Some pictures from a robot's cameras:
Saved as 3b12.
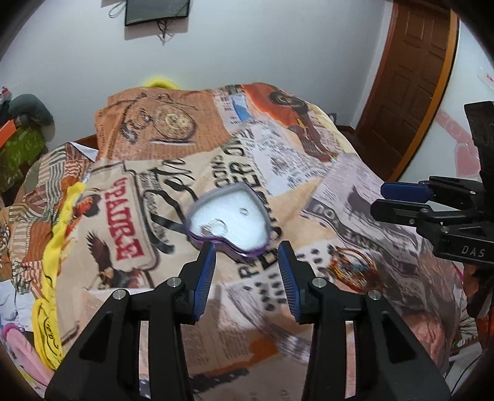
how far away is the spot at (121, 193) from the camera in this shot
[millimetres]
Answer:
around 235 mm
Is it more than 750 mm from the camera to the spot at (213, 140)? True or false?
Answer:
false
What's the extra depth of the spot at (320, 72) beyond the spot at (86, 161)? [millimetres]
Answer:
around 753 mm
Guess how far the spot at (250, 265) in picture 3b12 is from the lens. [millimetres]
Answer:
around 216 mm
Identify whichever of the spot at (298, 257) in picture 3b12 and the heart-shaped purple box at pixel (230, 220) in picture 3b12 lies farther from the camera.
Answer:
the heart-shaped purple box at pixel (230, 220) in picture 3b12
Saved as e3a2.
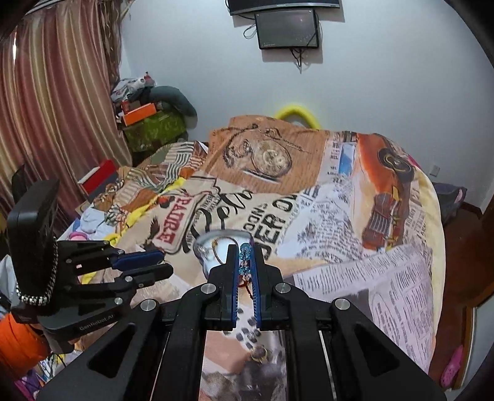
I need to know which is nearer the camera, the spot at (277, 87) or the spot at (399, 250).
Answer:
the spot at (399, 250)
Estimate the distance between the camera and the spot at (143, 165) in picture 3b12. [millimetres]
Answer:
around 380 mm
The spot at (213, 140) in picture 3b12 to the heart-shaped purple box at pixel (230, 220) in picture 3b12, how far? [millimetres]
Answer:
around 332 mm
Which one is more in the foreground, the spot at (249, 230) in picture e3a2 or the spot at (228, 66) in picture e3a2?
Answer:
the spot at (249, 230) in picture e3a2
